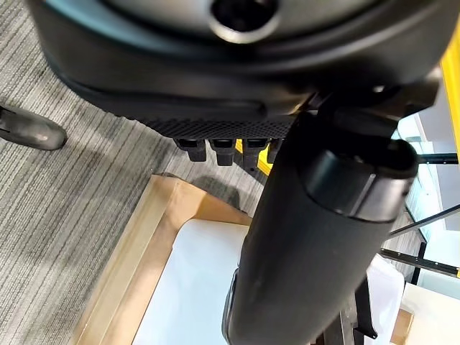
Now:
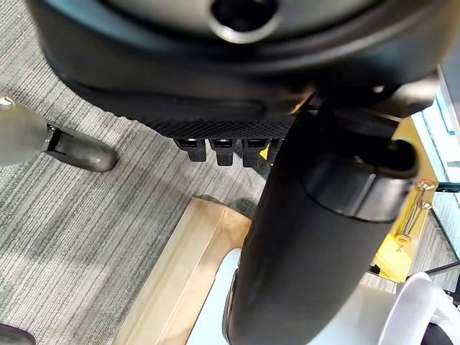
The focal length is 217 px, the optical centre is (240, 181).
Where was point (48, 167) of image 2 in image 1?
out of view
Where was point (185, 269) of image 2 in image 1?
[143, 241]
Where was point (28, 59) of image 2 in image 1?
out of view
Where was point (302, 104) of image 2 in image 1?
on the gripper
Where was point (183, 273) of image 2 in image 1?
[141, 245]
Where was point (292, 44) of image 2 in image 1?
on the gripper
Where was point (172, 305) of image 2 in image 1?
[131, 274]
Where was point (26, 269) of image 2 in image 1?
out of view
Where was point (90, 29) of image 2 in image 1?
on the gripper
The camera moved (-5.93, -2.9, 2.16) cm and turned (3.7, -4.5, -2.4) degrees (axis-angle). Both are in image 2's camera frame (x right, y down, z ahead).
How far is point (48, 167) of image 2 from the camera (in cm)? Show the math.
Same point in image 1: out of view, so can't triangulate
Estimated depth: about 42.1 cm
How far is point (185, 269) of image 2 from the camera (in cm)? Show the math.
Same point in image 1: (143, 241)
Lens distortion: small
Corrected for the turn = (143, 241) rotated by (-3.7, 4.5, 2.4) degrees = (159, 250)
Shift in x = 159 - 185 = -26 px
Pixels from centre = 159 - 240 = -81 px
Depth = (focal length * move right - pixels from centre * move ahead) / shift = (217 * (-5.93) - (-81) * 2.16) / (-26) = (-1286.81 - (-174.96)) / (-26) = -1111.85 / (-26) = 42.8 cm
